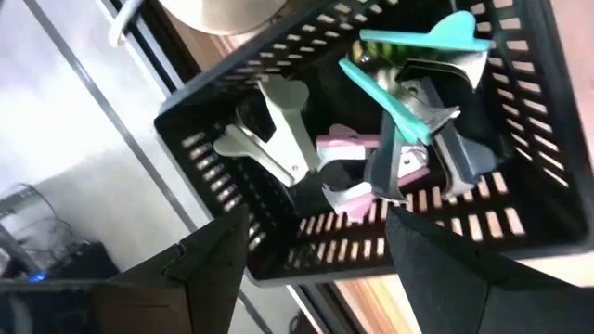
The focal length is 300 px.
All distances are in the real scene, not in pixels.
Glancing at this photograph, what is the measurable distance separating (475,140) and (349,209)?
0.069 m

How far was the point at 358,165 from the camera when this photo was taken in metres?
0.168

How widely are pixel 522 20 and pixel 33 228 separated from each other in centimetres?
309.0

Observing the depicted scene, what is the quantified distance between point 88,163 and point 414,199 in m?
2.050

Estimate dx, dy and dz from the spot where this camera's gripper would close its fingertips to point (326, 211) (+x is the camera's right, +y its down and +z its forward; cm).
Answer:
(0.7, 0.7, 8.3)

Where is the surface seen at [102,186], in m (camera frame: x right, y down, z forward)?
(-1.193, 0.100, 1.806)

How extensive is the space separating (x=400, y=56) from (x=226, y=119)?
97mm

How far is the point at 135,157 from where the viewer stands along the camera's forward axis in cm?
154.2

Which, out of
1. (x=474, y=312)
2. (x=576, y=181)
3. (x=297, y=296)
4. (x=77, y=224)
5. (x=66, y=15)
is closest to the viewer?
(x=474, y=312)

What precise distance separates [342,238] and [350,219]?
12 mm

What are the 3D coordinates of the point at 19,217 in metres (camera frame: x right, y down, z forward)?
(-2.119, 0.357, 2.246)

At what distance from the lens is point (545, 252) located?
10.4 centimetres

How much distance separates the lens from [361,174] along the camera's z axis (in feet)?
0.554

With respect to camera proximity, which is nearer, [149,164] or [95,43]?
[95,43]

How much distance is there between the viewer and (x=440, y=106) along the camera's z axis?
12.3 cm

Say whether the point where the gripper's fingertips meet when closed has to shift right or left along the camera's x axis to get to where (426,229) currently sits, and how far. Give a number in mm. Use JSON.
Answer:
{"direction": "right", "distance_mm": 26}

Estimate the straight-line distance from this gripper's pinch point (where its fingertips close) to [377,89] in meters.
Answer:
0.056

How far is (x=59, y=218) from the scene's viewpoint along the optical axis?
2262 mm

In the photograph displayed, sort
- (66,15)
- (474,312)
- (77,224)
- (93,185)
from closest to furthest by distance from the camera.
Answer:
(474,312) < (66,15) < (93,185) < (77,224)

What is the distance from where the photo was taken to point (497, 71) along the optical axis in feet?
0.378

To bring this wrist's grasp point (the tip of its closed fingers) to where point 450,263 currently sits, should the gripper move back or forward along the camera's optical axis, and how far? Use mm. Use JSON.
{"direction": "back", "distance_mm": 38}

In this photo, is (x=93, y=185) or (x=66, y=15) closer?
(x=66, y=15)

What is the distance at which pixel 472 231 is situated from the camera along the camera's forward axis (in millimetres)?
123

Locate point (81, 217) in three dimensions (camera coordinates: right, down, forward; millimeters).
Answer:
(-1542, 334, 2101)

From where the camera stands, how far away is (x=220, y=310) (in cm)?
7.2

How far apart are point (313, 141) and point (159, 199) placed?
166.6 cm

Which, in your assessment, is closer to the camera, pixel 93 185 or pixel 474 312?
pixel 474 312
